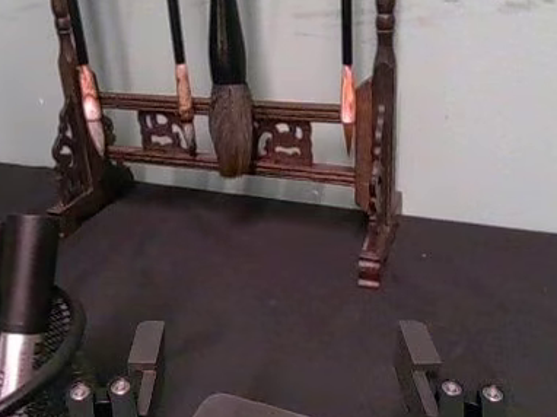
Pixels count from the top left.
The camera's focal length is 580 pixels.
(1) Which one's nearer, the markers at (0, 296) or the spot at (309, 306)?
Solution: The markers at (0, 296).
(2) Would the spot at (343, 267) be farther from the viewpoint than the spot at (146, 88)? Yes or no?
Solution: No.
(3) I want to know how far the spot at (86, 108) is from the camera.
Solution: 43.4 cm.
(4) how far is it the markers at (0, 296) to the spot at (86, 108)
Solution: 24.2 cm.
